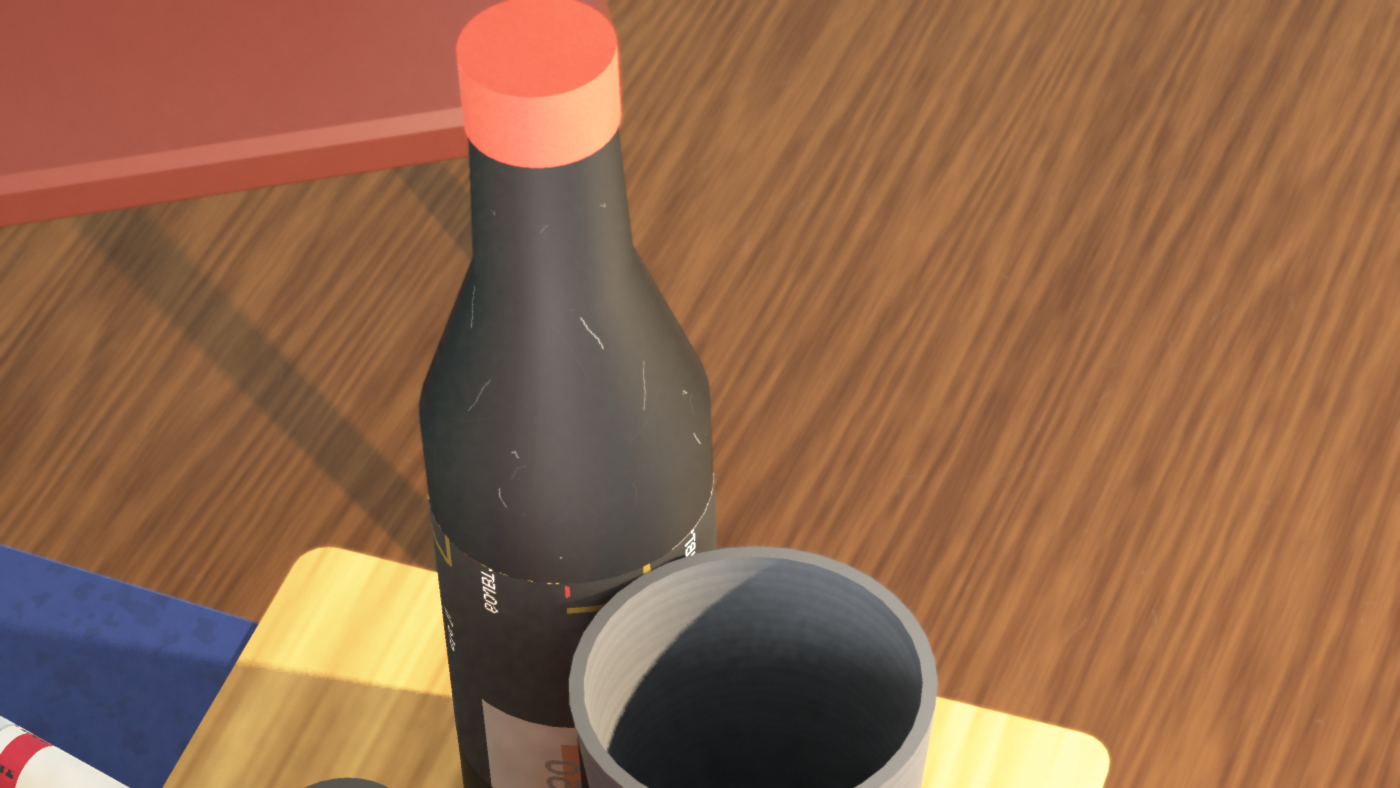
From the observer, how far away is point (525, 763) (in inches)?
30.08

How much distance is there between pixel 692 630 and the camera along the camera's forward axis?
2.411ft

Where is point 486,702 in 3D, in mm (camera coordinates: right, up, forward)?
(-46, -66, 757)

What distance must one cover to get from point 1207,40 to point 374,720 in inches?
62.65

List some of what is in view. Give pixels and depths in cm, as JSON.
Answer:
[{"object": "bottle", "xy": [551, 395], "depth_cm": 69.3}]

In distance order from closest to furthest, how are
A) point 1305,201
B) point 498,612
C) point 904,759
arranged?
point 904,759 → point 498,612 → point 1305,201

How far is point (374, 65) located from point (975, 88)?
2.524 ft

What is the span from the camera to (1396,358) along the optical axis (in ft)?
6.984

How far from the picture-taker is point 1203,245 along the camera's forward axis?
2206 mm

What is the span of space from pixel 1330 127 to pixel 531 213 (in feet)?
5.504

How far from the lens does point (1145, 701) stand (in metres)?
1.942

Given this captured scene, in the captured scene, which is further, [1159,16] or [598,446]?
[1159,16]

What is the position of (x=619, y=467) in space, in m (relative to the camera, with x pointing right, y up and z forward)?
(-0.016, -0.015, 0.703)

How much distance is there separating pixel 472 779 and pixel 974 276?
143.0 cm

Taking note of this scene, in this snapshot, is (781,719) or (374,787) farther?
(781,719)

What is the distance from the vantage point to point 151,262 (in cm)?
222.3

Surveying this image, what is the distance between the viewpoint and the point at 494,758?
0.770 m

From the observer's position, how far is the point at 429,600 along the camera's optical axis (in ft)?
2.864
